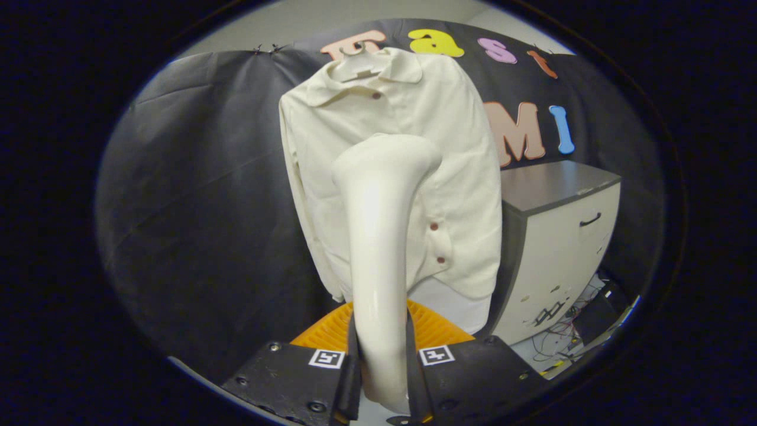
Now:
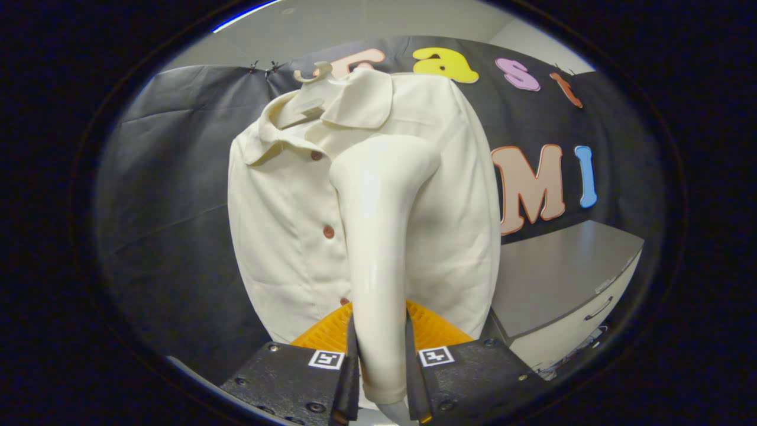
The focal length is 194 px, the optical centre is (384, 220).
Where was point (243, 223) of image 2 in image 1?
[311, 149]
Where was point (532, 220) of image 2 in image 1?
[518, 158]
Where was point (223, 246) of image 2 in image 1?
[262, 194]
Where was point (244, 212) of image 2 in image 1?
[312, 141]
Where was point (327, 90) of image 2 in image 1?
[371, 60]
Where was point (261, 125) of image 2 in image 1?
[325, 80]
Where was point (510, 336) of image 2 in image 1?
[522, 211]
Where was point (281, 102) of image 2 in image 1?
[331, 66]
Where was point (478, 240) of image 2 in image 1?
[484, 143]
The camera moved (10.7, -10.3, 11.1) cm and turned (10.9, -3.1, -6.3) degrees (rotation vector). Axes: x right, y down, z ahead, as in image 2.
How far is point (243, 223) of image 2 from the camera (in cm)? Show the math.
In image 1: (311, 149)
Lens distortion: too large to triangulate
Depth by eye ≈ 23.1 cm
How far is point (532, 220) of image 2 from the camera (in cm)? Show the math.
In image 1: (518, 158)
Lens distortion: too large to triangulate
Depth by eye ≈ 52.5 cm
